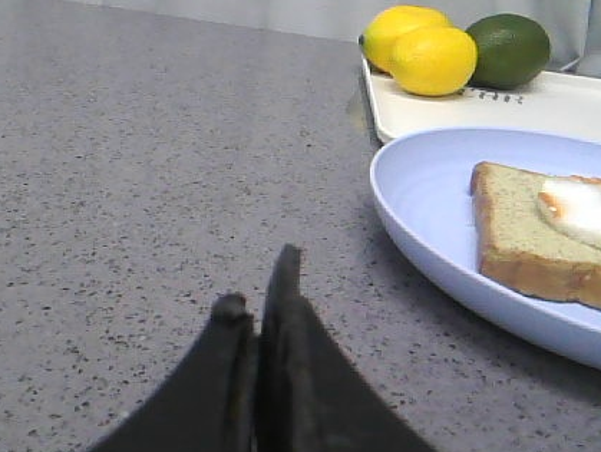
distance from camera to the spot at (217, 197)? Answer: 36.4 centimetres
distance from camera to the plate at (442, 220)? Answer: 37.0 centimetres
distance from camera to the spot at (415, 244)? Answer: 28.4 centimetres
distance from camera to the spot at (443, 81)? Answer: 56.8 centimetres
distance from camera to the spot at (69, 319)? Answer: 25.4 centimetres
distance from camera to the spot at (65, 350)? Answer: 23.9 centimetres
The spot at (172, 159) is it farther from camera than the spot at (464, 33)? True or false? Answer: false
